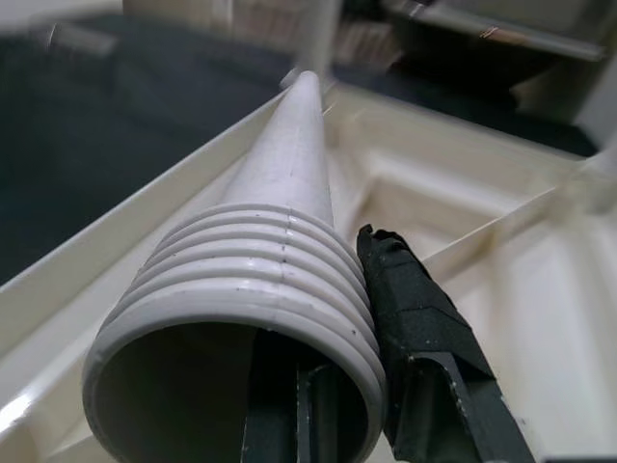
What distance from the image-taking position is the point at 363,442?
0.067 meters

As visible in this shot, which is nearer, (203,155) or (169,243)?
(169,243)

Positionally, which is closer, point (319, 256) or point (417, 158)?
point (319, 256)

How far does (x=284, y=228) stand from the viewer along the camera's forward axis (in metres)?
0.070

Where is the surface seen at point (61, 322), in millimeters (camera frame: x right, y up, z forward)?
(-105, -40, 164)

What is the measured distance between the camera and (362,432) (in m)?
0.066

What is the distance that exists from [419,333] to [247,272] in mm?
29

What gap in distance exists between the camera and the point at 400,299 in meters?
0.067

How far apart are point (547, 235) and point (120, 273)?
0.920ft

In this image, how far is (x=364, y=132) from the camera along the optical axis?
358 millimetres

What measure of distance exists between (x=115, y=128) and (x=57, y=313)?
0.715 ft

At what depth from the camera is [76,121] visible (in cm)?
33.3

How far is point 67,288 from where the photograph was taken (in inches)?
6.71

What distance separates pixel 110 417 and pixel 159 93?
409 mm

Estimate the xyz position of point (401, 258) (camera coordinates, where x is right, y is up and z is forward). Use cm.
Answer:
(1.9, -0.6, 7.8)

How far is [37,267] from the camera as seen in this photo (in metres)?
0.158

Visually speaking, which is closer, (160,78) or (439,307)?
(439,307)

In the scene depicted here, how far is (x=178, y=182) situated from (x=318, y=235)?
0.579 feet

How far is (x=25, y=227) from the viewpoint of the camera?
8.83 inches

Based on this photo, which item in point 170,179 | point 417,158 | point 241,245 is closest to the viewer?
point 241,245

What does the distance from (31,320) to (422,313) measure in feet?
0.533

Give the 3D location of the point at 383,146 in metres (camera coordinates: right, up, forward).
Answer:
(0.067, 0.073, 0.350)

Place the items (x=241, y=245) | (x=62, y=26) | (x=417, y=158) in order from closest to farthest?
(x=241, y=245) → (x=417, y=158) → (x=62, y=26)
